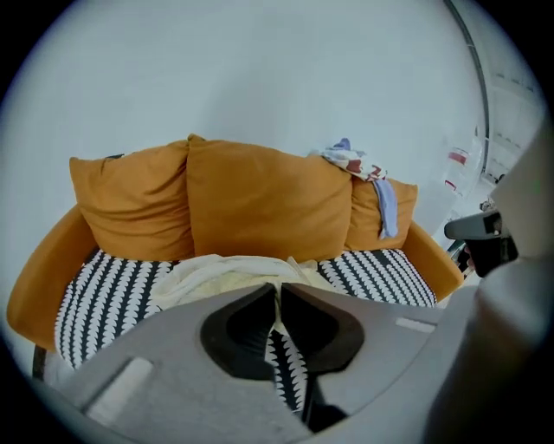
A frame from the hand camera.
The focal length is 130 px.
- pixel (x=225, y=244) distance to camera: 0.264 m
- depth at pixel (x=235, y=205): 0.252 m
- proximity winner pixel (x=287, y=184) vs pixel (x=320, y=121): pixel (x=287, y=184)
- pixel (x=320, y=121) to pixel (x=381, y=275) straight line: 0.633 m
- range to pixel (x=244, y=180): 0.253 m
